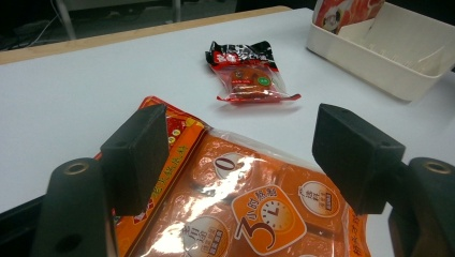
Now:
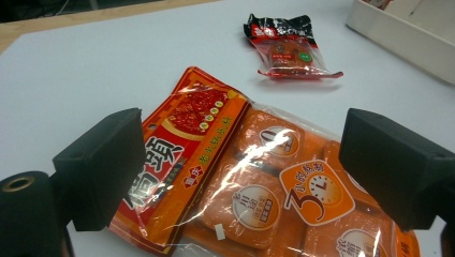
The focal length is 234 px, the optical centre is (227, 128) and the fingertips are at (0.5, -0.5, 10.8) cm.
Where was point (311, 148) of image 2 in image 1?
[266, 172]
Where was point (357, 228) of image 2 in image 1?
[309, 254]
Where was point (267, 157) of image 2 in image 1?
[220, 186]
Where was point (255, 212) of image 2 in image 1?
[204, 245]
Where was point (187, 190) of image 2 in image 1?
[135, 225]
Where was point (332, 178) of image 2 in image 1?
[284, 202]
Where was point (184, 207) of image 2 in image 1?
[130, 245]
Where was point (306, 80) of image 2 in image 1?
[266, 104]
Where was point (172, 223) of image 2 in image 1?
out of view
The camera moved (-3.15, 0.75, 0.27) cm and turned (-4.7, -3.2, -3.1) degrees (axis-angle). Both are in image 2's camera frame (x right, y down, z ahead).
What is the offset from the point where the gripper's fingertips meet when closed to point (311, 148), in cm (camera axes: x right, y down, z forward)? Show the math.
Match in image 1: (266, 172)
Lens distortion: small
With the camera's turn undone = (266, 172) rotated by (4.7, 3.2, 3.1) degrees = (277, 155)
Shift in x = 277 - 311 = -34 px
Pixels from centre = 277 - 227 = 50 px
Depth = (focal length * move right - pixels from centre * move ahead) / shift = (234 * (-3.15) - 50 * 0.27) / (-34) = (-737.1 - 13.5) / (-34) = -750.6 / (-34) = 22.1 cm
Right of the camera = (x - centre x) * depth / focal length = (311 - 227) * 22.1 / 234 = 7.9 cm
Down from the camera = (y - centre y) * depth / focal length = (148 - 128) * 22.1 / 234 = 1.9 cm
Offset = (right, down, depth) - fingertips = (7.9, 1.9, 22.1) - (0.5, -0.5, 10.8) = (7.4, 2.4, 11.3) cm
Is that point where the fingertips would close? no
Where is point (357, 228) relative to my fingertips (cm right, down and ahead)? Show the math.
Match in image 1: (309, 254)
Lens distortion: small
With the camera's turn undone = (309, 254) rotated by (4.7, 3.2, 3.1) degrees = (314, 237)
Shift in x = 314 - 357 = -43 px
Pixels from centre = 314 - 227 = 87 px
Depth = (focal length * move right - pixels from centre * move ahead) / shift = (234 * (-3.15) - 87 * 0.27) / (-43) = (-737.1 - 23.49) / (-43) = -760.59 / (-43) = 17.7 cm
Right of the camera ≈ 10.0 cm
Down from the camera ≈ 7.7 cm
Offset = (right, down, depth) - fingertips = (10.0, 7.7, 17.7) - (0.5, -0.5, 10.8) = (9.5, 8.2, 6.9) cm
Is that point where the fingertips would close? no
